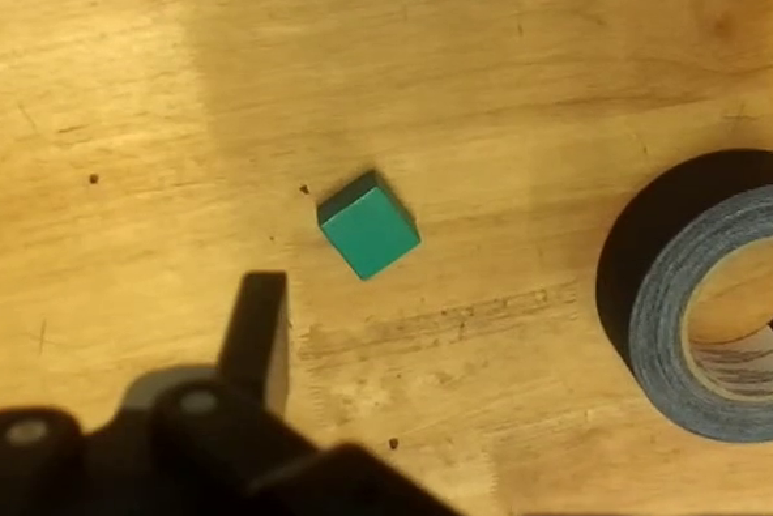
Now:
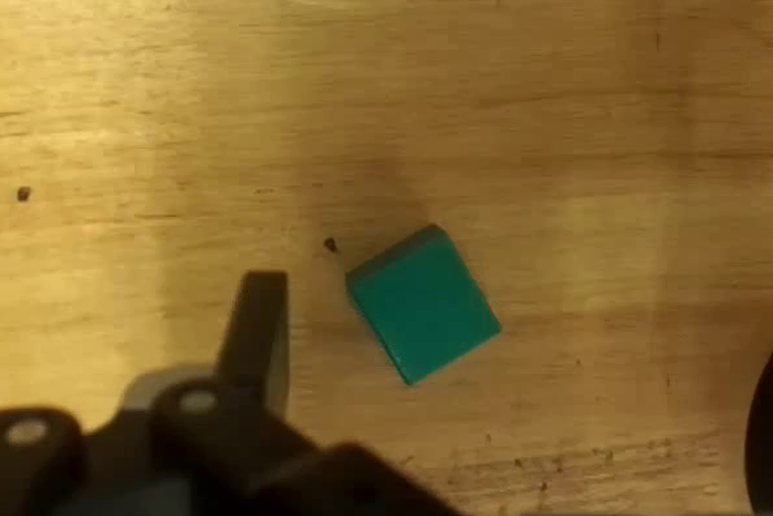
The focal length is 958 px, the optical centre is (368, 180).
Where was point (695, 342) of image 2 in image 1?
[558, 226]
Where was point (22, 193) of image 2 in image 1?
[93, 178]
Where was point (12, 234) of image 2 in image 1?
[90, 205]
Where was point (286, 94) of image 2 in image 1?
[262, 94]
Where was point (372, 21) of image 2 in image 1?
[317, 38]
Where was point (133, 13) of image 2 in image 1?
[149, 51]
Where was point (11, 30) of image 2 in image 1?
[67, 72]
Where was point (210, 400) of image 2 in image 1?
on the gripper
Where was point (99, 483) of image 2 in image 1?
on the gripper
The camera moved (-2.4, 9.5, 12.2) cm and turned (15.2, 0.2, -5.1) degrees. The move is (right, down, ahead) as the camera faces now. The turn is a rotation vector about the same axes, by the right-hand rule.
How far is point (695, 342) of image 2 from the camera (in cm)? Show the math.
Match in image 1: (558, 226)
Lens distortion: small
Without the rotation = (558, 226) rotated by (-15.2, -0.2, 5.1) degrees = (548, 508)
Parallax in y = 508 − 342 = 166 px
Pixels from centre = 508 − 180 = 328 px
Depth = (focal length × move down − pixels from centre × move ahead) ÷ parallax = (958 × 9.5 − 328 × 12.2) ÷ 166 = (9101 − 4001.6) ÷ 166 = 5099.4 ÷ 166 = 30.7 cm
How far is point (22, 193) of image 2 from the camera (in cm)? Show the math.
Match in image 1: (93, 178)
Lens distortion: small
Without the rotation = (93, 178) rotated by (-15.2, -0.2, 5.1) degrees = (70, 412)
Parallax in y = 412 − 193 = 219 px
Pixels from centre = 412 − 180 = 232 px
Depth = (focal length × move down − pixels from centre × move ahead) ÷ parallax = (958 × 9.5 − 232 × 12.2) ÷ 219 = (9101 − 2830.4) ÷ 219 = 6270.6 ÷ 219 = 28.6 cm
